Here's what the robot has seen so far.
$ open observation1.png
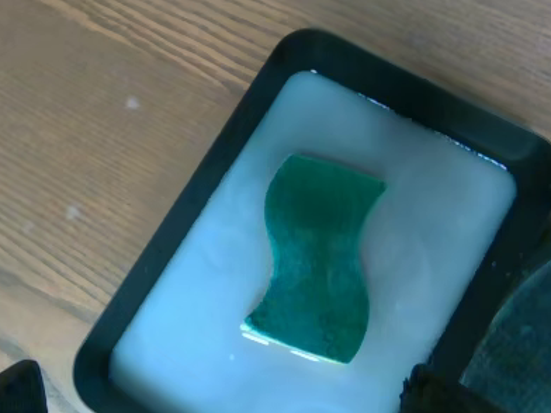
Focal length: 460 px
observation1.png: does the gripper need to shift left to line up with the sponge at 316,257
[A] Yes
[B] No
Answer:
B
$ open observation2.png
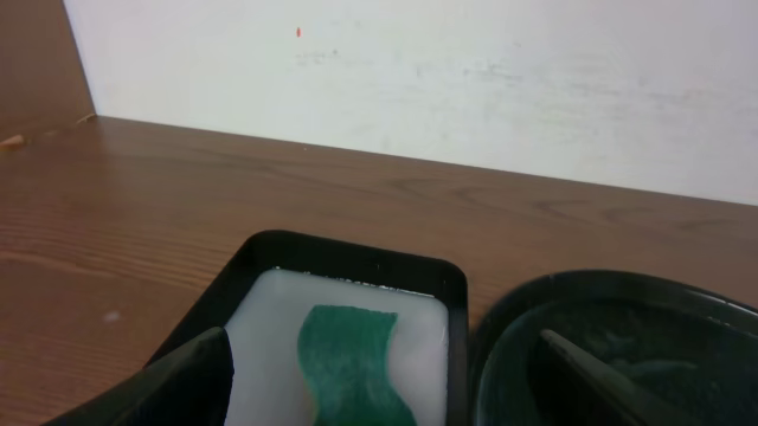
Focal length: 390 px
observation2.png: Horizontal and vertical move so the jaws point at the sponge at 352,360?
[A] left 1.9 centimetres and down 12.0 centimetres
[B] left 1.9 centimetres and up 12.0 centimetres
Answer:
A
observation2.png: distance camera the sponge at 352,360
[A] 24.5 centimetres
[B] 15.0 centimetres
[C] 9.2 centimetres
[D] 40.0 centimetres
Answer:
A
